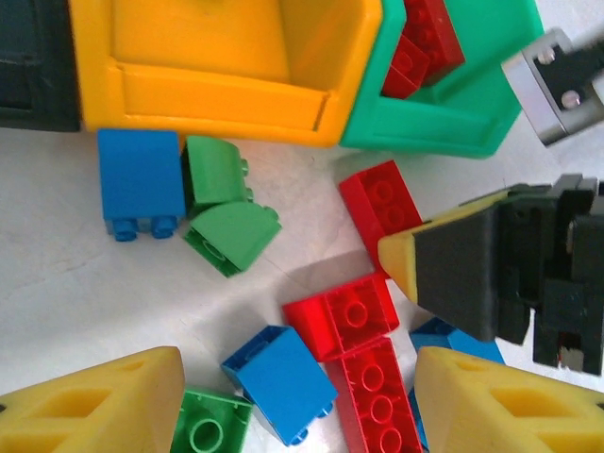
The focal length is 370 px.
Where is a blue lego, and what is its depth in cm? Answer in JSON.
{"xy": [139, 160], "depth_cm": 15.4}
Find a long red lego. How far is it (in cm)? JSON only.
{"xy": [378, 200], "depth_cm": 21.6}
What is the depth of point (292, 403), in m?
0.16
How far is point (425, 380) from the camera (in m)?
0.09
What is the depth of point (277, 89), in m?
0.17
